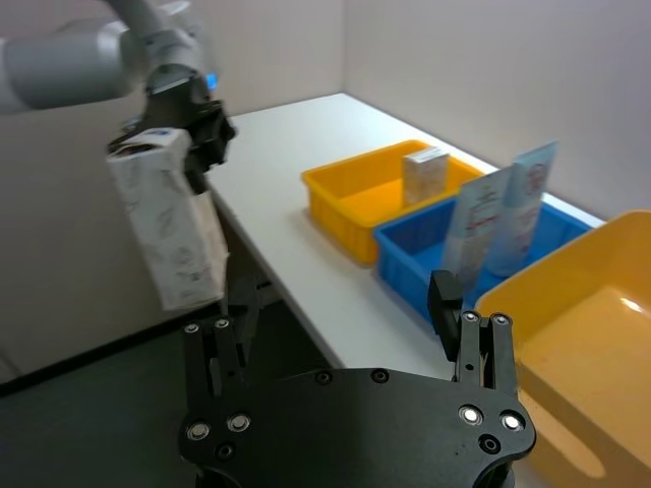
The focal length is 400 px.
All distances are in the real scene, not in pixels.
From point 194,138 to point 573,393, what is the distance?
1.367ft

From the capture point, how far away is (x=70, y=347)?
4.116 ft

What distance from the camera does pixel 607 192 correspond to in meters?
0.587

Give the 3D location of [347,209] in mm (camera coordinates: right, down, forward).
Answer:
(27, -45, 557)

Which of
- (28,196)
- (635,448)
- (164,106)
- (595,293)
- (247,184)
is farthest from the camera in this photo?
(28,196)

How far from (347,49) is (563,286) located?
83.3 cm

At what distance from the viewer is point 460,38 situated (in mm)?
701

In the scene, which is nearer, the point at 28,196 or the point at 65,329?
the point at 28,196

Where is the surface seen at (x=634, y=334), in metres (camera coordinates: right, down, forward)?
(0.338, 0.102, 0.437)

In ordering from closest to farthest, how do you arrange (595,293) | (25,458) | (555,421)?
(555,421)
(595,293)
(25,458)

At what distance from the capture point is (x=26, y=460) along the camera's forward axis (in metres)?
1.077

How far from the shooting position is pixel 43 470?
41.54 inches

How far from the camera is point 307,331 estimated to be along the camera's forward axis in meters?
0.525

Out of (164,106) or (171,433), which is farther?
(171,433)

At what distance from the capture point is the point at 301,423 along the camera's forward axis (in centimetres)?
10.7

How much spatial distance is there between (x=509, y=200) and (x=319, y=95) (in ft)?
2.655

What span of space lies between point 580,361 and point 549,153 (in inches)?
8.97

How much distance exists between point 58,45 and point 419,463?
0.493 meters

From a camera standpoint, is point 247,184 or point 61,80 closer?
point 61,80

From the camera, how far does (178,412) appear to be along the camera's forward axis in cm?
115.8

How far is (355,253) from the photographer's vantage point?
0.585 m

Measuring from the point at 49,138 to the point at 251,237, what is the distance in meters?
0.612

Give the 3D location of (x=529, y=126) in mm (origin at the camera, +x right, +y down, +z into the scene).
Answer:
(333, -191, 654)
